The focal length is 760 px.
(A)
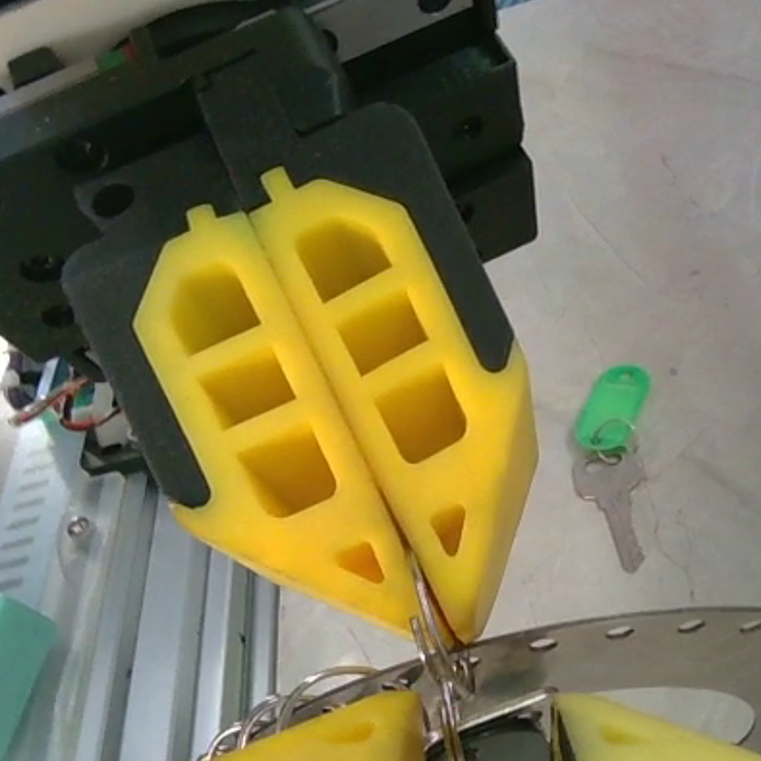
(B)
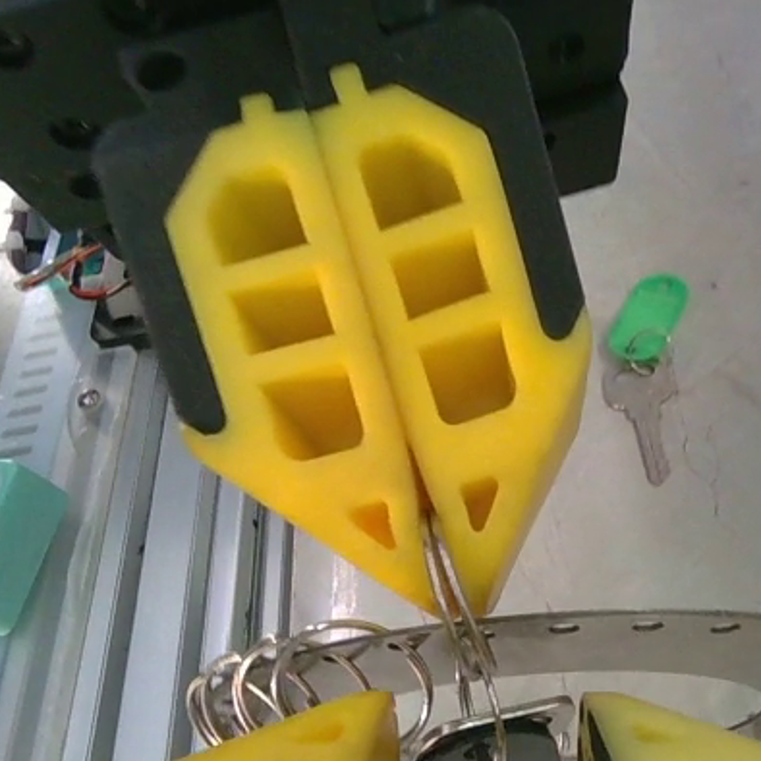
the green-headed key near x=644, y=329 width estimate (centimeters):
2.4
